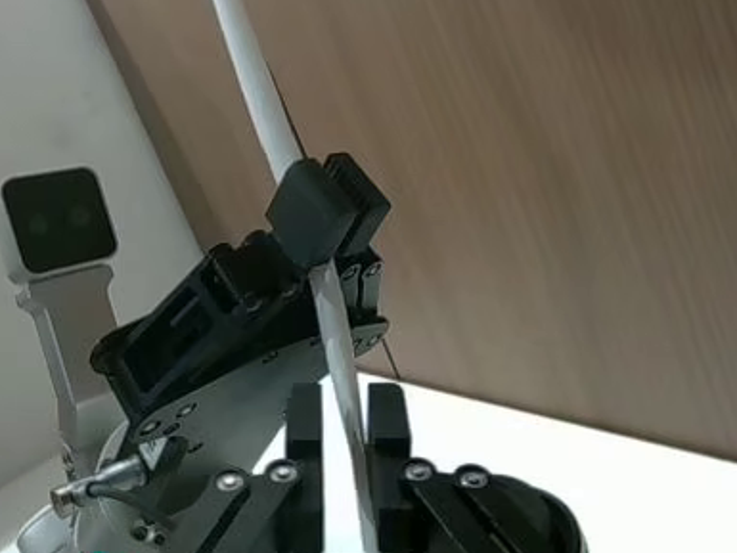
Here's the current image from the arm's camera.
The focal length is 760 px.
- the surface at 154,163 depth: 77.4 centimeters
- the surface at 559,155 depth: 37.7 centimeters
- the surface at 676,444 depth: 43.1 centimeters
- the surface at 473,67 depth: 38.6 centimeters
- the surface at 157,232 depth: 78.7 centimeters
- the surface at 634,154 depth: 34.6 centimeters
